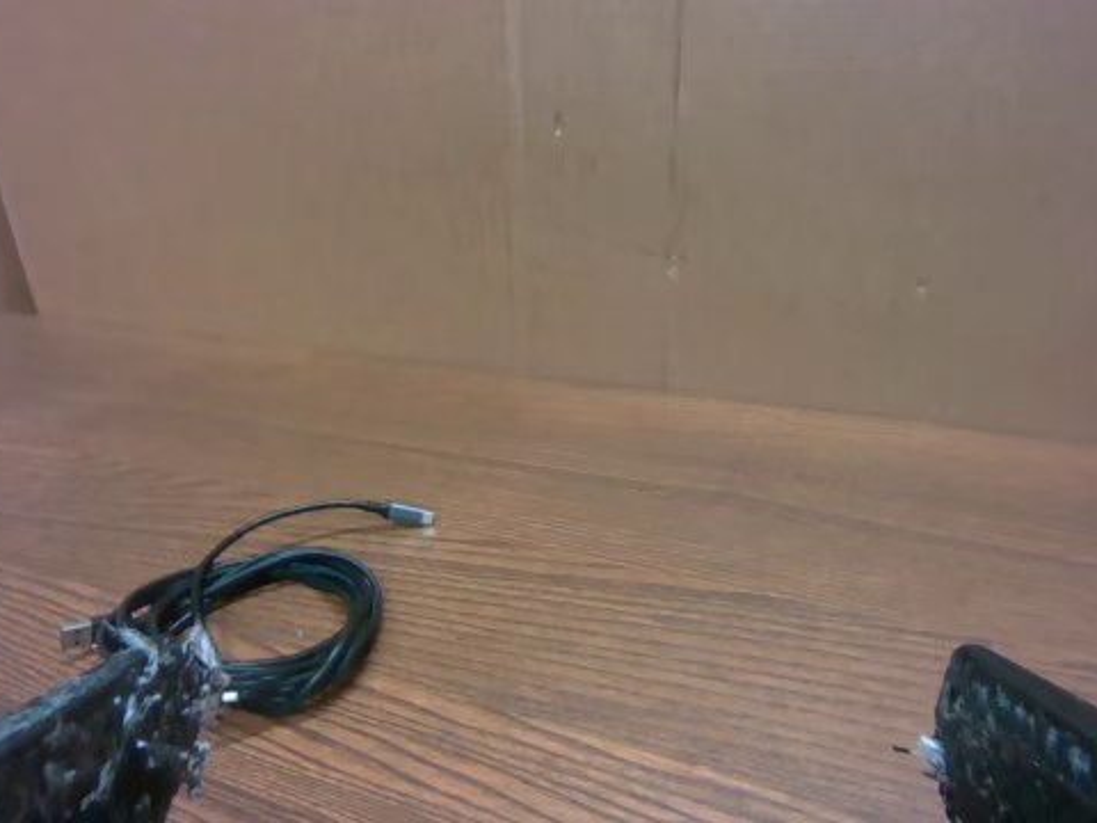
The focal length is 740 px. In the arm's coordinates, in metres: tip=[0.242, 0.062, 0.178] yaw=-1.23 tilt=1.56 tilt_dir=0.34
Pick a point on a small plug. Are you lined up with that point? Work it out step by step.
Small plug: pixel (401, 513)
Where the gripper would land if lowered straight down: below the picture
Offset right in the picture ≈ -0.121 m
Offset up in the picture ≈ 0.329 m
Picture right, in the arm's axes = (cos(yaw), sin(yaw)) = (cos(-1.23), sin(-1.23)) = (0.334, -0.942)
Picture up, in the arm's axes = (-sin(yaw), cos(yaw)) = (0.942, 0.334)
Move = offset right * picture right + offset up * picture up = -0.121 * (0.334, -0.942) + 0.329 * (0.942, 0.334) = (0.270, 0.224) m
Target = tip + move = (0.242, 0.062) + (0.270, 0.224) = (0.512, 0.286) m
Distance to move = sqrt(0.270^2 + 0.224^2) = 0.351 m
Lined up (within 0.02 m)? 0.351 >= 0.02, so no
